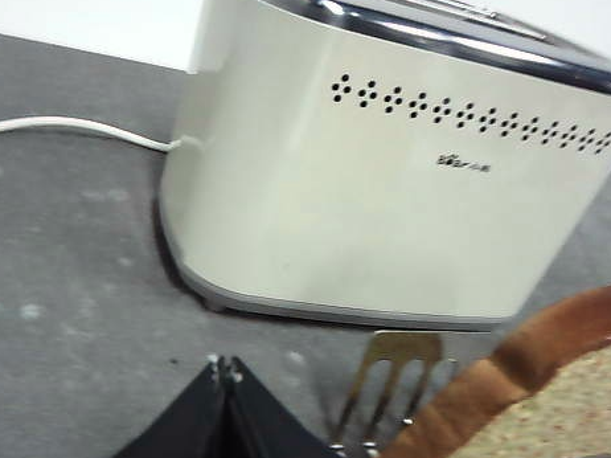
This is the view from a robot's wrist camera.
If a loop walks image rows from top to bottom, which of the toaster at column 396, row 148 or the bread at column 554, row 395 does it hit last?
The bread.
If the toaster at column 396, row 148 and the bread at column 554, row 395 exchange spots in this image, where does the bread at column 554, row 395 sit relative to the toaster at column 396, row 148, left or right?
Left.
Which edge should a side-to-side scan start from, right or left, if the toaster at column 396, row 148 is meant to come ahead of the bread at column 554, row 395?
Left.
